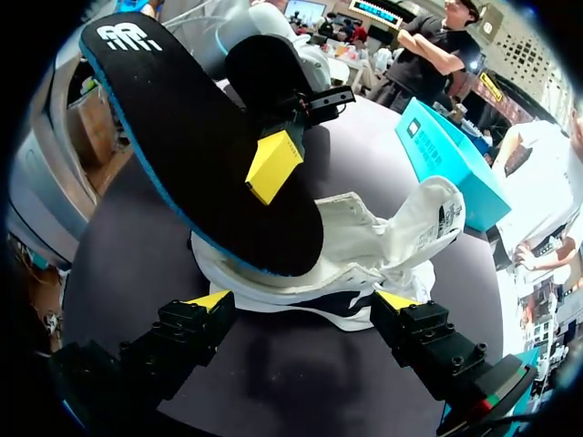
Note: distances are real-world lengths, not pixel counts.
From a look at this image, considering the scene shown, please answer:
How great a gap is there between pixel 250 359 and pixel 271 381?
0.04 meters

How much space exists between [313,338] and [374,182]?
11.72 inches

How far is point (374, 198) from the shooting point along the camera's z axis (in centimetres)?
33.0

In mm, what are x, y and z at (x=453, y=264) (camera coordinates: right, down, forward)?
(309, 84, 303)

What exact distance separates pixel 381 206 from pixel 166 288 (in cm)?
35.1

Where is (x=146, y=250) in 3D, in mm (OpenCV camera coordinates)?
(-202, 34, 182)

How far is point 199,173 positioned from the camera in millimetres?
66

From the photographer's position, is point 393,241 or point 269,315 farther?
point 269,315

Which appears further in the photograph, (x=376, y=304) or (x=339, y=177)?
(x=339, y=177)

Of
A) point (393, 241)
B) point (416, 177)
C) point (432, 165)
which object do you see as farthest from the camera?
point (416, 177)

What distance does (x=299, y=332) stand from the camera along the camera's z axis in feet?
0.62

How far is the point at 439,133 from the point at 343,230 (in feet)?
1.33

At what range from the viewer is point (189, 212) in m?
0.06

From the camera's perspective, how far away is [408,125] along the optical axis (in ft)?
1.54

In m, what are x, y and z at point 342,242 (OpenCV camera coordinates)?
(0.034, 0.017, 0.167)

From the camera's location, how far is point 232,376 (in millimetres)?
144

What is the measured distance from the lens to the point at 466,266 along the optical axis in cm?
31.5

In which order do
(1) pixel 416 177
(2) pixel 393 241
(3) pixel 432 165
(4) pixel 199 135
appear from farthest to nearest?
(1) pixel 416 177 → (3) pixel 432 165 → (2) pixel 393 241 → (4) pixel 199 135

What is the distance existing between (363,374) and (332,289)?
0.509 feet

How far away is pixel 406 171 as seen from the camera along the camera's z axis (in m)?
0.42

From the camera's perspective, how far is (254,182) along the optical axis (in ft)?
0.31

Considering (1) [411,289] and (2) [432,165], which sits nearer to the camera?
(1) [411,289]

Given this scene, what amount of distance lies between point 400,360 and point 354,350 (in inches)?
6.16
